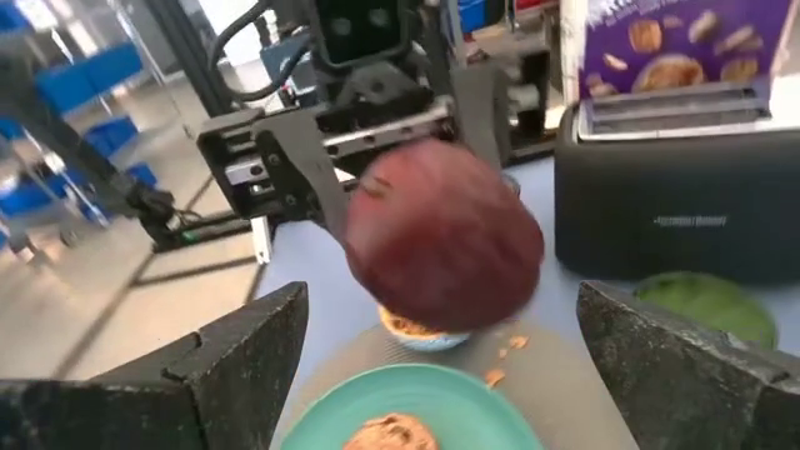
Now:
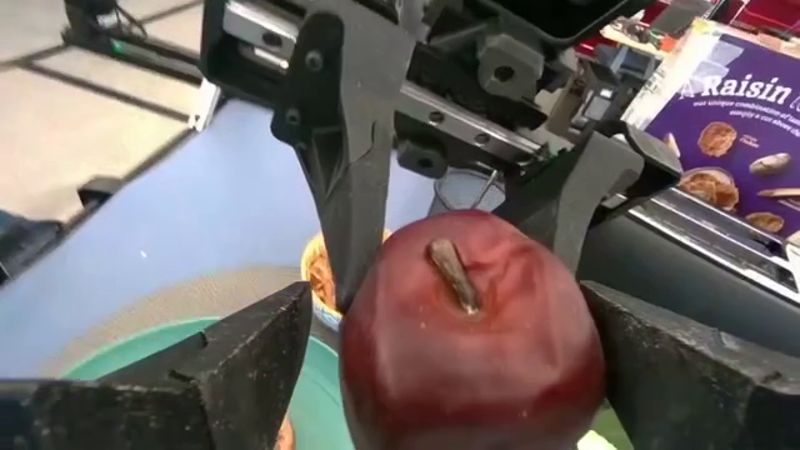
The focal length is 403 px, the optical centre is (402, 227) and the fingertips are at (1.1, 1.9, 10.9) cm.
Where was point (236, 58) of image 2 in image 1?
[253, 198]
